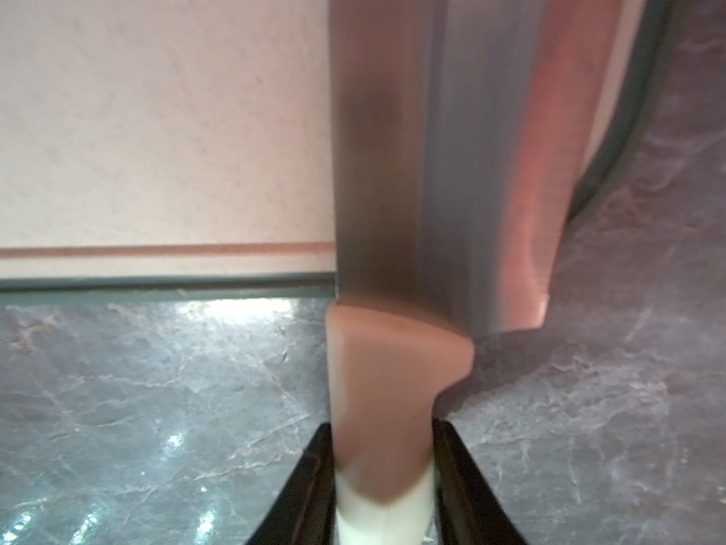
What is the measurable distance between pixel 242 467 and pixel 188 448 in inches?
0.78

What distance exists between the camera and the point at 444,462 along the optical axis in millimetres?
82

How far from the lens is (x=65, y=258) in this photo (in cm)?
7.8

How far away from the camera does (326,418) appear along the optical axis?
10.3cm

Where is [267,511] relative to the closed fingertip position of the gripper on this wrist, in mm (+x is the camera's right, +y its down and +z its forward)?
(-45, 40, 32)

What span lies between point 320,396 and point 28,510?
0.131m

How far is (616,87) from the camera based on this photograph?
0.057 meters

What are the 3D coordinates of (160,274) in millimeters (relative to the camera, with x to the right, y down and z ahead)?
(-50, 0, 80)

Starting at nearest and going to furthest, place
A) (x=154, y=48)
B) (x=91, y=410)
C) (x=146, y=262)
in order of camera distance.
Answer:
(x=154, y=48)
(x=146, y=262)
(x=91, y=410)

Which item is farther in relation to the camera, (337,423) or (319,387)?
(319,387)

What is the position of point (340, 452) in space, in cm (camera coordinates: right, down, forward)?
(-0.5, 4.2, 7.7)

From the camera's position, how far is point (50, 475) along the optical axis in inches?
4.69

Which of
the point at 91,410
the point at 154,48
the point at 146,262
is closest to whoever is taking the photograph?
the point at 154,48

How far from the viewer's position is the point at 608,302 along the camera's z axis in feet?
0.262

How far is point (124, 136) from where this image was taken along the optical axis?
0.209 ft

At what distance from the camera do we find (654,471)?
0.369ft

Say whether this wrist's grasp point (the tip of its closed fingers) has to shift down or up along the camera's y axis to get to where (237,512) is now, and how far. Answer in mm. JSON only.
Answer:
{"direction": "down", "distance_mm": 41}

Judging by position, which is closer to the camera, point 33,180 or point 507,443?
point 33,180

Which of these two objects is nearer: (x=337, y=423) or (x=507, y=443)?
(x=337, y=423)

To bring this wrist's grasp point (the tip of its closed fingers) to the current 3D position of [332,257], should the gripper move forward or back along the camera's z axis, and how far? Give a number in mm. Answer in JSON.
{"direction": "back", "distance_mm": 20}

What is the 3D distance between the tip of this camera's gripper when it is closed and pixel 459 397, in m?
0.027

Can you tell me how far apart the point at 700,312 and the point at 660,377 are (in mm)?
23

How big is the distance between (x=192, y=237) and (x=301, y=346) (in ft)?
0.127

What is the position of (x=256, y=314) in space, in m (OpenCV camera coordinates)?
(-0.029, 0.011, 0.086)

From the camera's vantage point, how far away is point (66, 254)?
77 millimetres

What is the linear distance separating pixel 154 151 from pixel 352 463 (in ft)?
0.258

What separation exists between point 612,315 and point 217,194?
4.18 inches
